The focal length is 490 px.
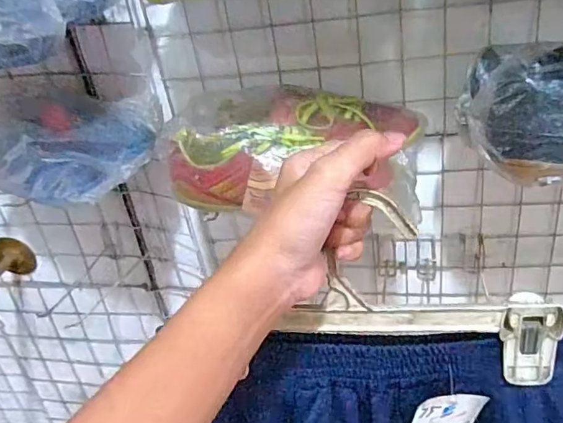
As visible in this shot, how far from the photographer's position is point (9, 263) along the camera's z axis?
0.85m

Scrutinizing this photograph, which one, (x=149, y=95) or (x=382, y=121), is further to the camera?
(x=149, y=95)

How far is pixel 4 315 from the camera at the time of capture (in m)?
0.94

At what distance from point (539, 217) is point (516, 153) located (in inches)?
10.44

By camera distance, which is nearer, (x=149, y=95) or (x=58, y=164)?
(x=58, y=164)

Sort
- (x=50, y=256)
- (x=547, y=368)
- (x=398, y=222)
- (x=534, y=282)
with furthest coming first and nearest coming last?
(x=50, y=256) → (x=534, y=282) → (x=547, y=368) → (x=398, y=222)

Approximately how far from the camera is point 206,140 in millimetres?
475

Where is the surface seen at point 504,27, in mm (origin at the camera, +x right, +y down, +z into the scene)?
(250, -206, 517)

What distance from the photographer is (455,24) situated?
1.717ft

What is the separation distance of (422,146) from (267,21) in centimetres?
24.6

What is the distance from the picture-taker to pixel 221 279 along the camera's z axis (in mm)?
262

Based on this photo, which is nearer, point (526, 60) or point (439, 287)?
point (526, 60)

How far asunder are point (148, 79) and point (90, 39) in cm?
8.0

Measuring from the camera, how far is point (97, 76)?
0.63 metres

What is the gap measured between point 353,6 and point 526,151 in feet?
0.84

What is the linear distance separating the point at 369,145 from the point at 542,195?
0.47 metres

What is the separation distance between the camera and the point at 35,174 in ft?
1.72

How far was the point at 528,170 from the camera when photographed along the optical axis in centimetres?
41.8

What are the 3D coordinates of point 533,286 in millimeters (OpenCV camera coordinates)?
(367, 108, 689)

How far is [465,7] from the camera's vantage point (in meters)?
0.51

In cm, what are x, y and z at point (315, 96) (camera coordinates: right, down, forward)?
(3.8, -12.4, 51.7)

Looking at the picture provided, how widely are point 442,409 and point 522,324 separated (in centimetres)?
8.6

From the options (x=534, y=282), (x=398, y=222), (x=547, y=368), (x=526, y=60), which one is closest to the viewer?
(x=398, y=222)
